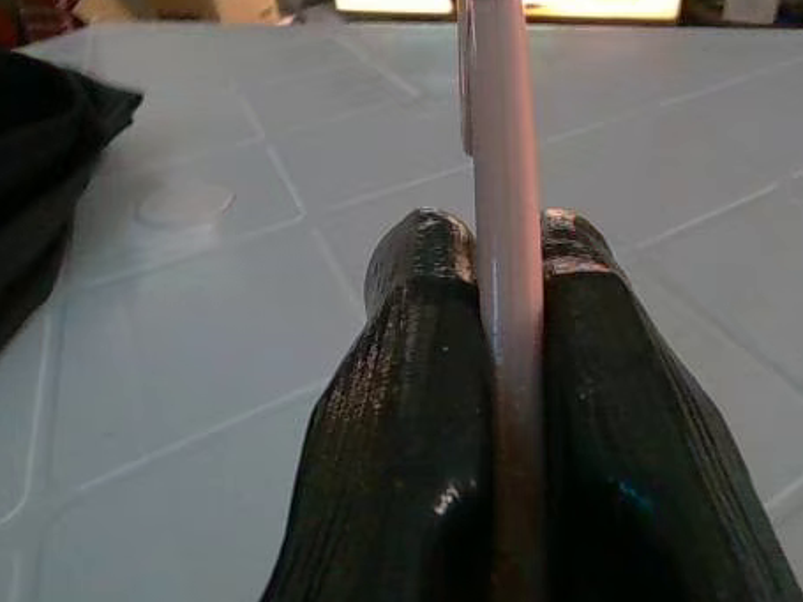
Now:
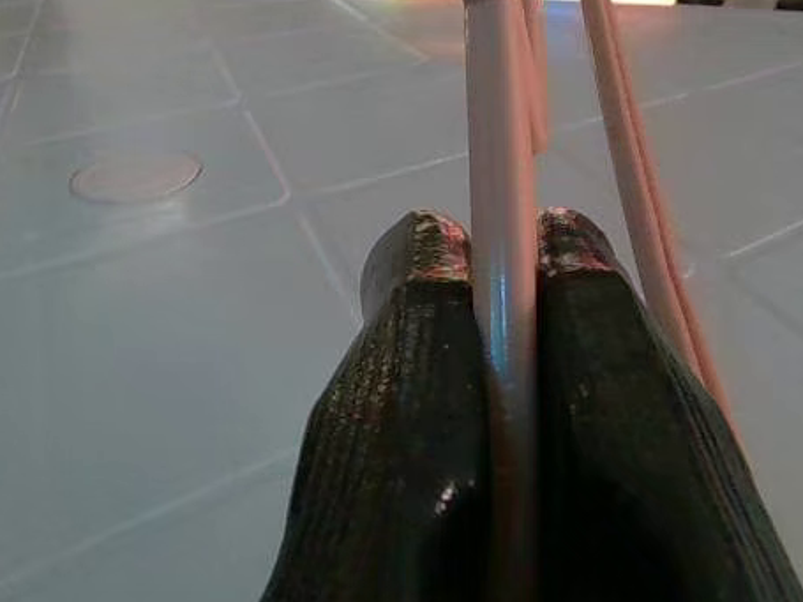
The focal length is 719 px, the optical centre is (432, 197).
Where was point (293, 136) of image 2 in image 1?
[307, 164]
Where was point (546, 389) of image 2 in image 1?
on the gripper
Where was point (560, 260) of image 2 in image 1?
on the gripper
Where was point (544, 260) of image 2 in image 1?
on the gripper
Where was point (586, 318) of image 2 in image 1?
on the gripper
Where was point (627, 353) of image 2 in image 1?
on the gripper
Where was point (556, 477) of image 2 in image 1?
on the gripper
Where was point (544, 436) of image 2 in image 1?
on the gripper
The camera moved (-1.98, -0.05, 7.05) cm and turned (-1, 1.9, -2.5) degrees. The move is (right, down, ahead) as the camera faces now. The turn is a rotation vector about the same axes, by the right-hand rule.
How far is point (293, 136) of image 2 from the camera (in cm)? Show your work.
In image 1: (307, 164)
Lens distortion: small
Without the rotation = (307, 164) rotated by (1, -1.9, 2.5) degrees = (284, 145)
Shift in x = 284 - 293 = -9 px, too small to triangulate
Estimated depth ≈ 39.8 cm
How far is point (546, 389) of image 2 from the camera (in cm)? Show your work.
In image 1: it moves with the camera, so can't triangulate
Estimated depth ≈ 6.7 cm
